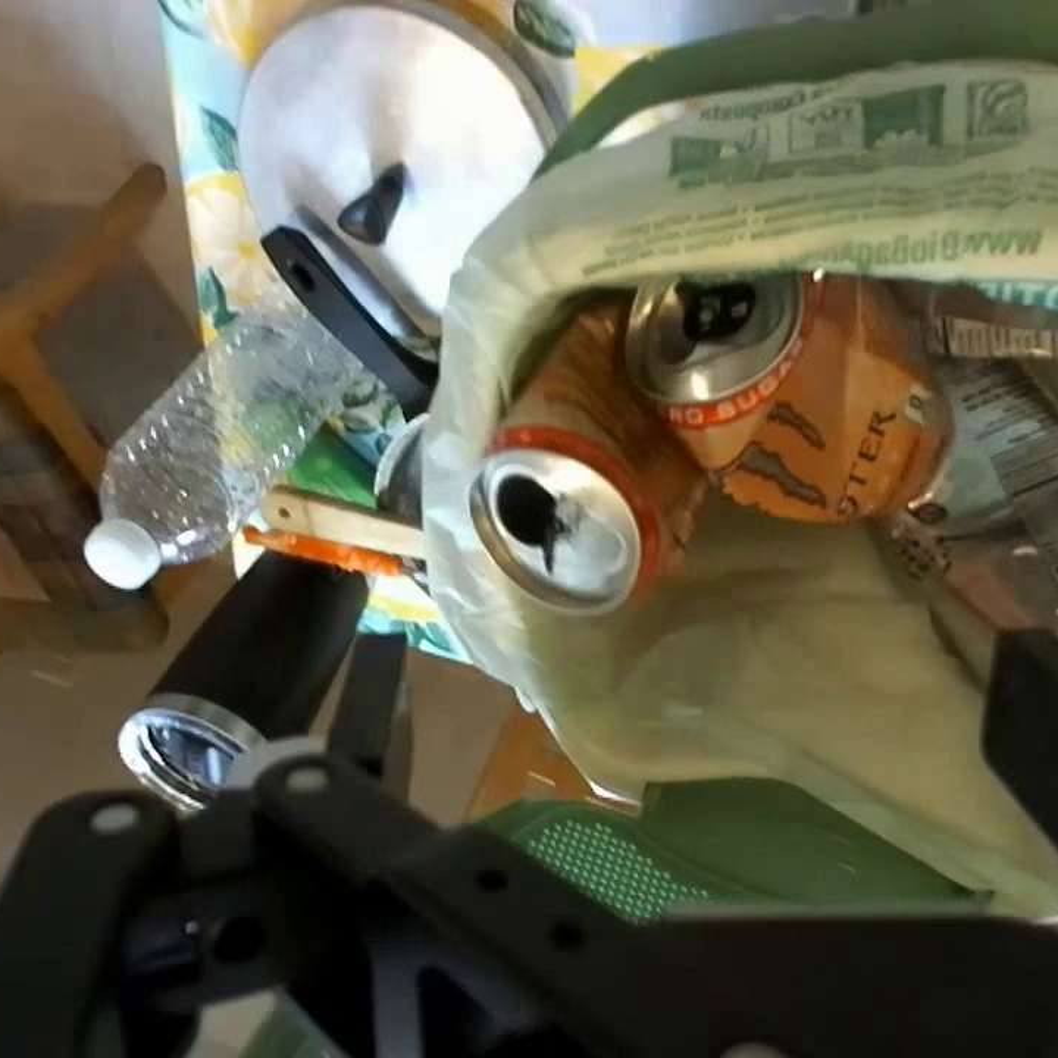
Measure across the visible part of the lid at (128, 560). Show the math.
Real size ≈ 3.0 cm
Edge pixels: (95, 527), (148, 580)
Size in the image = √((148 - 95)² + (580 - 527)²) = 75 px
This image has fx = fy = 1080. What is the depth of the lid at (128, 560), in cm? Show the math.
Depth = focal length × real size / size in the image = 1080 × 3.0 / 75 = 43.2 cm
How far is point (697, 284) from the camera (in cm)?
29.1
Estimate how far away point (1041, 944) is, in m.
0.092
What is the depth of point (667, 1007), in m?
0.074
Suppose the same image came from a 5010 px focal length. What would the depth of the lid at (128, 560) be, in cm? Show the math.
Depth = focal length × real size / size in the image = 5010 × 3.0 / 75 = 200.4 cm
